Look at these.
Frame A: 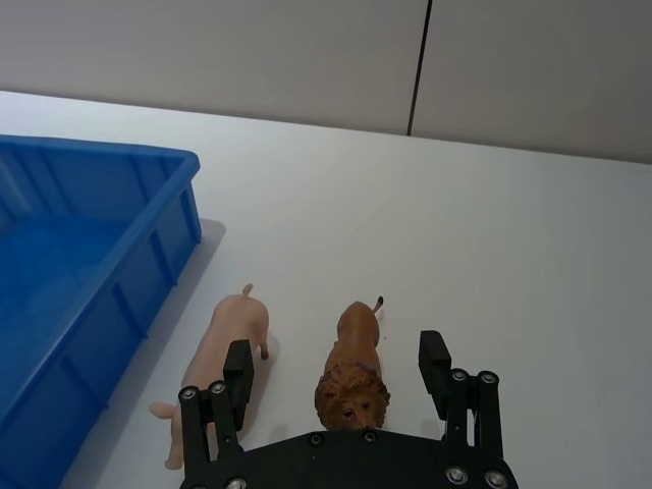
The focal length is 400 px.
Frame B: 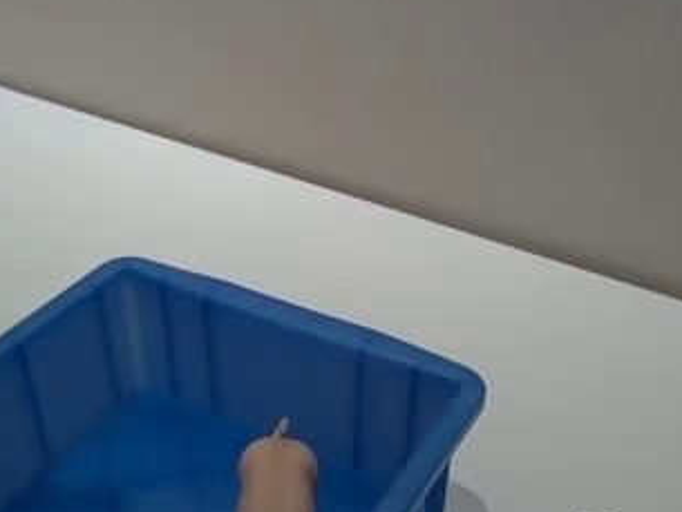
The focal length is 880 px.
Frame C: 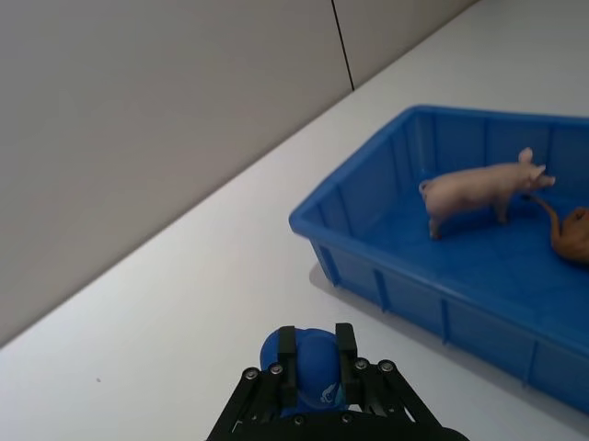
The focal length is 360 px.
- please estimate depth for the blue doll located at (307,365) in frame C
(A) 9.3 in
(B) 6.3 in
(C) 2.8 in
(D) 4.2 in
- B
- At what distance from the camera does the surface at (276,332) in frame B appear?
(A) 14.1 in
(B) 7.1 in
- A
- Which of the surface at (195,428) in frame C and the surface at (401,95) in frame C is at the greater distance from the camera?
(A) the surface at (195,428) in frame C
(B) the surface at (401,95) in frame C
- B
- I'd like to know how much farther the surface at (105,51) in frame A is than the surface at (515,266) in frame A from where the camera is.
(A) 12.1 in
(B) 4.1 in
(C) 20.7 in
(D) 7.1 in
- D
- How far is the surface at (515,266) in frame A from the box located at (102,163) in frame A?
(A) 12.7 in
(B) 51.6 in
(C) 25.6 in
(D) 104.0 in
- A
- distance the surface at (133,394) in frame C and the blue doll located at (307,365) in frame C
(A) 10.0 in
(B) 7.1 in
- B
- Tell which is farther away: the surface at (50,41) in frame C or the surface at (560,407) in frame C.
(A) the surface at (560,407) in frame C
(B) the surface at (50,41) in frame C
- B
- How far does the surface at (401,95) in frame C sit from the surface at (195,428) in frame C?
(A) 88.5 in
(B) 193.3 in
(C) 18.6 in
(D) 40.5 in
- C
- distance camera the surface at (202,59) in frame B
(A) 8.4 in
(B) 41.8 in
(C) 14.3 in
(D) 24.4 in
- D
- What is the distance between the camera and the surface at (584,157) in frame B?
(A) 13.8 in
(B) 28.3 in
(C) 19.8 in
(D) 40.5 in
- C
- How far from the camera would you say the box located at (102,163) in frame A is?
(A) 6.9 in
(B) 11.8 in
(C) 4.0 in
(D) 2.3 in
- B
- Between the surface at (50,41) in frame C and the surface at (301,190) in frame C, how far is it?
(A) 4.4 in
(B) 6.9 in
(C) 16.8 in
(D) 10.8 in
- D
